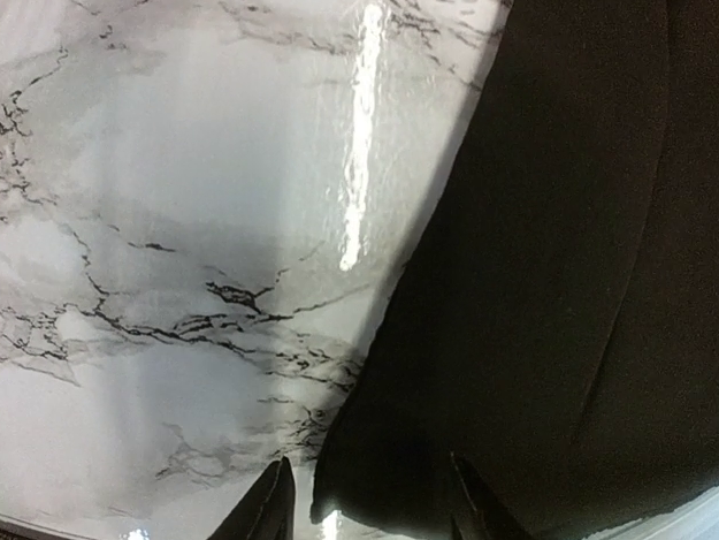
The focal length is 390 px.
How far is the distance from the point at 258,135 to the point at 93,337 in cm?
7.5

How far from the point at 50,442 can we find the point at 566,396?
186 mm

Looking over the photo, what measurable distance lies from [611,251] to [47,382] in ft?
0.64

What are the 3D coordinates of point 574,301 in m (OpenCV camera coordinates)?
(0.072, 0.010, 0.117)

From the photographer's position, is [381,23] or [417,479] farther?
[417,479]

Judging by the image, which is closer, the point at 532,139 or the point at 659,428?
the point at 532,139

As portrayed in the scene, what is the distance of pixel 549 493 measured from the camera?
0.13 metres

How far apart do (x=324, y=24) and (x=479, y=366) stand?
11.1cm

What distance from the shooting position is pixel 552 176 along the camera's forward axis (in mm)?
109

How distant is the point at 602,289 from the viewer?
4.64 inches

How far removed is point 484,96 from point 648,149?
72 millimetres

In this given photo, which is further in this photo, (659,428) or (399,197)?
(659,428)

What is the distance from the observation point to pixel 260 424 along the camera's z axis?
108 millimetres

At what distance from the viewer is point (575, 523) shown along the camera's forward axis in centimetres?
13.7

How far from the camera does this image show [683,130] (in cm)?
11.4

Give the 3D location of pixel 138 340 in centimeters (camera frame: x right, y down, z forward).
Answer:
(-6.3, 2.0, 9.8)

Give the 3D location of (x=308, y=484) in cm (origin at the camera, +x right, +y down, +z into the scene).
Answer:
(-1.7, 7.1, 11.5)

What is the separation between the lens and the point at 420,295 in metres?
0.11

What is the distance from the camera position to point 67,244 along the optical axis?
0.292ft

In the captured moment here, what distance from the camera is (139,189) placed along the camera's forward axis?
0.09m

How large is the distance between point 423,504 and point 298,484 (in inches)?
1.82
